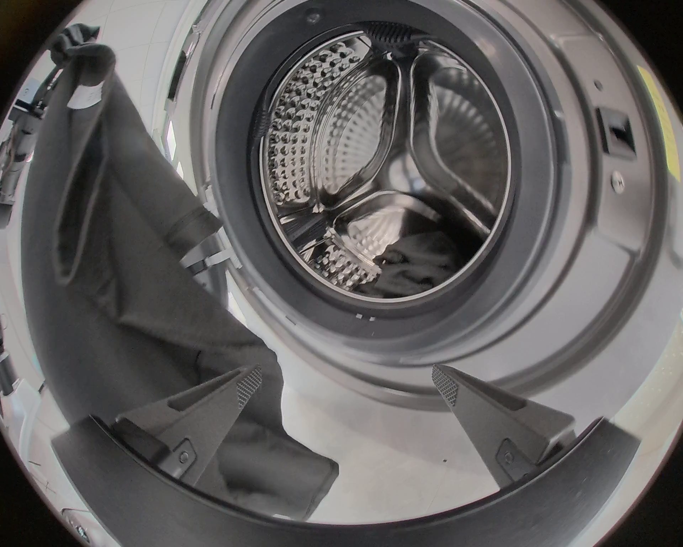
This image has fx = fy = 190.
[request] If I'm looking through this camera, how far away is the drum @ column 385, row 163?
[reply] roughly 33.4 cm
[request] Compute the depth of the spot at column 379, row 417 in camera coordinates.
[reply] roughly 21.4 cm
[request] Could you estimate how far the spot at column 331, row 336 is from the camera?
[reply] roughly 19.5 cm
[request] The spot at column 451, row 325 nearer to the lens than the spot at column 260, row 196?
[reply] yes
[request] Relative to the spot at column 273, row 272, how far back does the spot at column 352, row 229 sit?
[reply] roughly 22.7 cm
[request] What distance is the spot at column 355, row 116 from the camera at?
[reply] roughly 33.7 cm
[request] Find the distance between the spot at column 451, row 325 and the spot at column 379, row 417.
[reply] roughly 20.2 cm
